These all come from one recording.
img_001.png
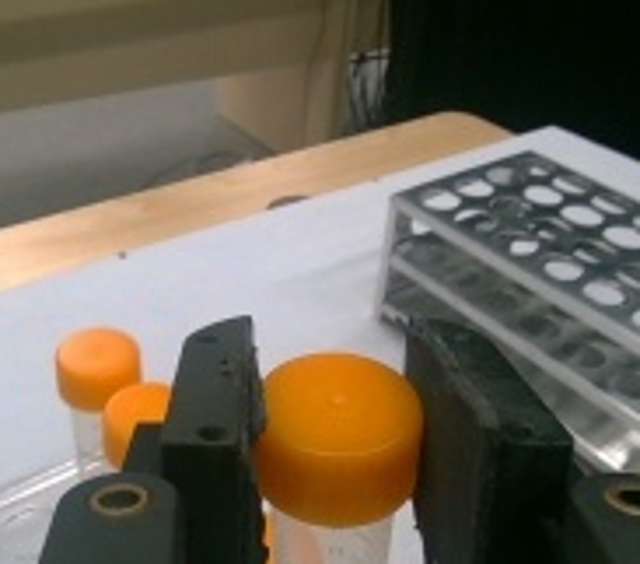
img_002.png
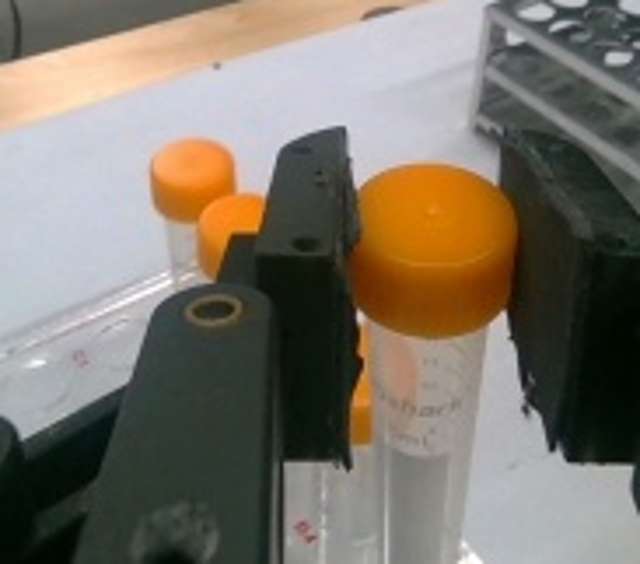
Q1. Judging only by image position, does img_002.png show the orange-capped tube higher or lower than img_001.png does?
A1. higher

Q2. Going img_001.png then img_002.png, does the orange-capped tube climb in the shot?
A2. yes

